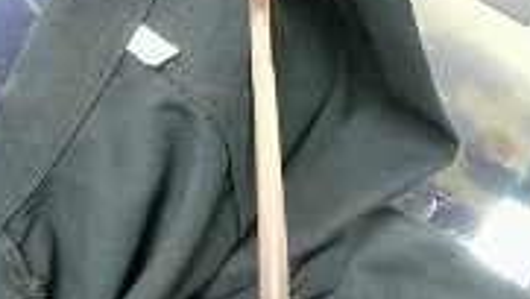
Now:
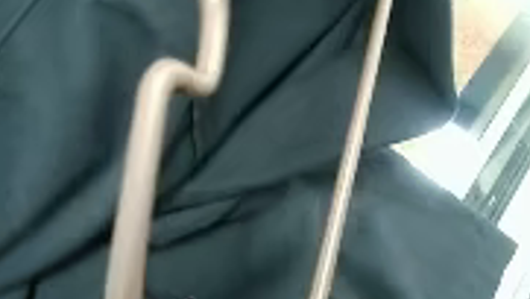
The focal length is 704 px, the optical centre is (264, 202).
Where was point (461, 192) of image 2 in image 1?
[526, 277]
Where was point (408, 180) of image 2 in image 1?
[470, 267]
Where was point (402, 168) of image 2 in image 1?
[464, 255]
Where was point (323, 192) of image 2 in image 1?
moved
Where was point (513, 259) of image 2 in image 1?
out of view
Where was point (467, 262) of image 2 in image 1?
out of view
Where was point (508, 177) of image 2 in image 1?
out of view
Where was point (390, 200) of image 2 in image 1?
[453, 288]
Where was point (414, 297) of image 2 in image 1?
out of view
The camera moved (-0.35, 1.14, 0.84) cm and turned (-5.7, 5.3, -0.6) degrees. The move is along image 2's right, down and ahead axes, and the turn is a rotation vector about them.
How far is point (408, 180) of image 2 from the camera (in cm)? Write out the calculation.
Match in image 1: (470, 267)
Lens distortion: small
Corrected for the turn = (470, 267) rotated by (5.7, -5.3, 0.6) degrees = (400, 198)
Parallax in y = 198 - 180 = 18 px
Pixels from centre = 198 - 202 = -4 px
Depth = (focal length * move down - pixels from centre * move ahead) / parallax = (704 * 1.14 - (-4) * 0.84) / 18 = (802.56 - (-3.36)) / 18 = 805.92 / 18 = 44.8 cm
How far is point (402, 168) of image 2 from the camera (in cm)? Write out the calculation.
Match in image 1: (464, 255)
Lens distortion: small
Corrected for the turn = (464, 255) rotated by (5.7, -5.3, 0.6) degrees = (395, 186)
Parallax in y = 186 - 168 = 18 px
Pixels from centre = 186 - 202 = -16 px
Depth = (focal length * move down - pixels from centre * move ahead) / parallax = (704 * 1.14 - (-16) * 0.84) / 18 = (802.56 - (-13.44)) / 18 = 816 / 18 = 45.3 cm
